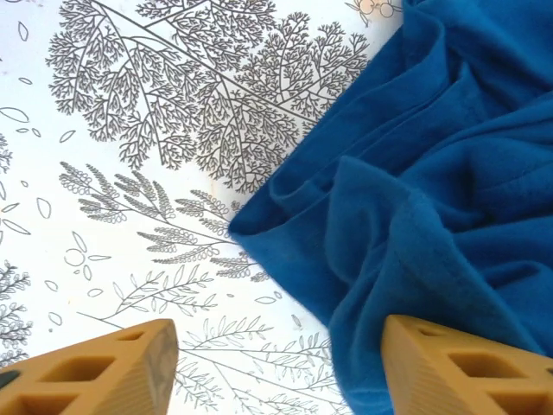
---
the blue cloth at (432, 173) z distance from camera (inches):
4.7
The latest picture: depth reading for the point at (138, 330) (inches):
3.3
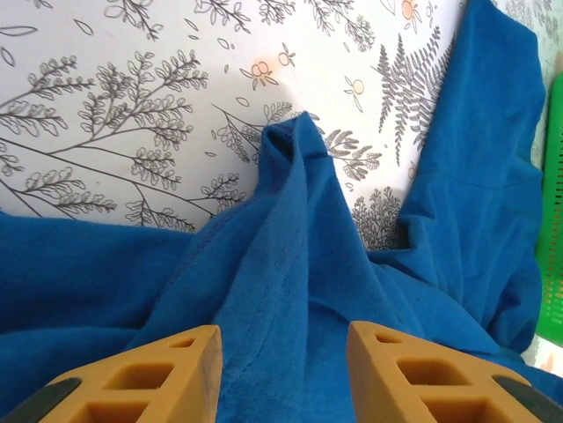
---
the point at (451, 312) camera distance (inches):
8.3
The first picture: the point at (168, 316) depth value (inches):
6.1
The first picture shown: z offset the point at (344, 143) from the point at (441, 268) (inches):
2.7
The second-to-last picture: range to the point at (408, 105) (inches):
5.3
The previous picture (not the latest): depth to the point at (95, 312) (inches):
5.9
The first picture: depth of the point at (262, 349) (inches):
6.3
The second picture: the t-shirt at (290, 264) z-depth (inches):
4.3
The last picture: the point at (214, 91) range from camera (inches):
5.5
